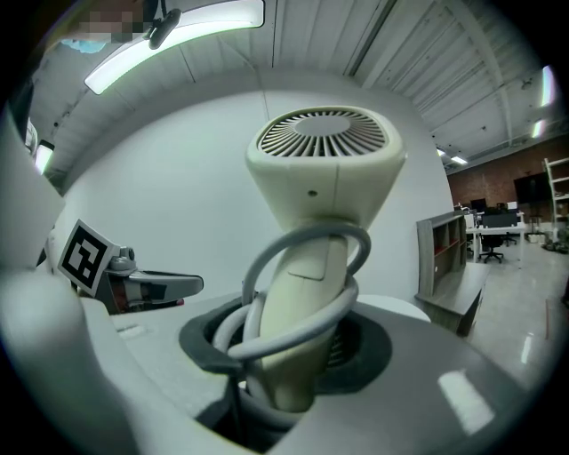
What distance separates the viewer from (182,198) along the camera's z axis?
665 millimetres

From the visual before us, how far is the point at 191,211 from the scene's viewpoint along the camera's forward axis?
0.668 metres

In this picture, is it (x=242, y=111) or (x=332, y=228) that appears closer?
(x=332, y=228)

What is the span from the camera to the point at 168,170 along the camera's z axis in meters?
0.660

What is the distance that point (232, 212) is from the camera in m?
0.693

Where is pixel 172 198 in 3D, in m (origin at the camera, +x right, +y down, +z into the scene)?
(-0.677, -0.171, 0.657)

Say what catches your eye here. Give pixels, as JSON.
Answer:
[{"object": "grey cord", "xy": [307, 323]}]

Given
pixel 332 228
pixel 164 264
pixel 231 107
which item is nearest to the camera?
pixel 332 228

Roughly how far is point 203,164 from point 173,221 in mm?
379

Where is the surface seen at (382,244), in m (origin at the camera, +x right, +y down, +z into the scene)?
(0.645, 0.118, 0.768)

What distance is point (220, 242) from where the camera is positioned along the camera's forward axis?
678 millimetres

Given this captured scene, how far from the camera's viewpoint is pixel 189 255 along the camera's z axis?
0.654 meters

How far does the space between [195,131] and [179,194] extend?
449mm

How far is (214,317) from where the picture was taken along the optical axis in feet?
0.200

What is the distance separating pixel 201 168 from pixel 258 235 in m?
0.533

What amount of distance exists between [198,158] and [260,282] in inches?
32.50

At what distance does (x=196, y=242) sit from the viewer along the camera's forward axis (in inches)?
26.08

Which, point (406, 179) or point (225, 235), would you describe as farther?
point (406, 179)
